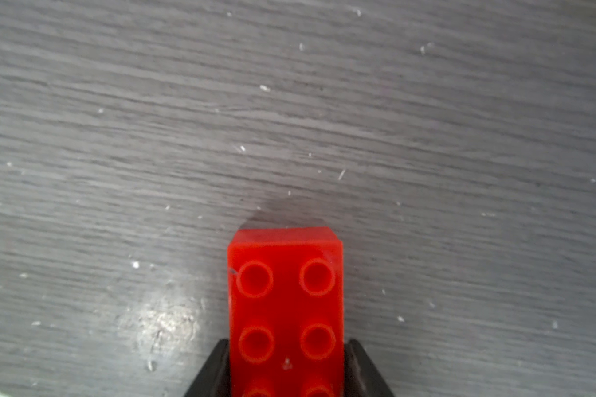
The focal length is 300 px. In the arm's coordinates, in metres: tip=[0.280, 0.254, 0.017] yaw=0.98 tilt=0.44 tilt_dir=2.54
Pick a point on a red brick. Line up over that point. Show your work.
Red brick: at (286, 284)
Where the gripper would land: (295, 353)
Offset right in the picture: about -0.003 m
Offset up in the picture: about 0.028 m
Picture right, in the arm's axes = (cos(yaw), sin(yaw)) = (cos(0.98), sin(0.98)) = (0.557, 0.830)
Picture up, in the arm's axes = (-sin(yaw), cos(yaw)) = (-0.830, 0.557)
Move = offset right * picture right + offset up * picture up = -0.003 * (0.557, 0.830) + 0.028 * (-0.830, 0.557) = (-0.025, 0.013) m
New position = tip + move = (0.280, 0.254) + (-0.025, 0.013) = (0.255, 0.267) m
Distance to move = sqrt((-0.025)^2 + 0.013^2) = 0.028 m
Already lined up (within 0.02 m)? 0.028 >= 0.02, so no
